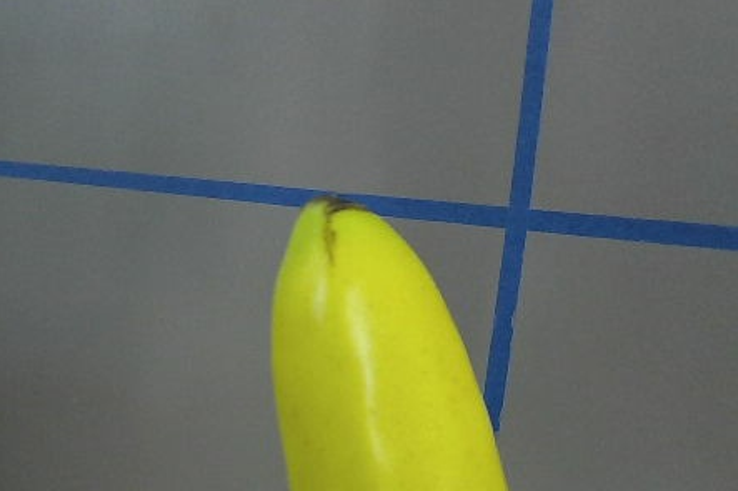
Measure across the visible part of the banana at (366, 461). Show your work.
Actual size ≈ 4.0 cm
Endpoints: (288, 474), (494, 441)
Size in the image = √((494 - 288)² + (474 - 441)²) = 209 px
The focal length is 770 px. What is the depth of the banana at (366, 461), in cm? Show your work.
Distance = focal length · actual size / size in the image = 770 · 4.0 / 209 = 14.7 cm
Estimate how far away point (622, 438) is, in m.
0.340
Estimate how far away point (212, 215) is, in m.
0.432
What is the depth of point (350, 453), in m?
0.136
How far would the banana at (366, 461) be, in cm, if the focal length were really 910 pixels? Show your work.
Distance = focal length · actual size / size in the image = 910 · 4.0 / 209 = 17.4 cm
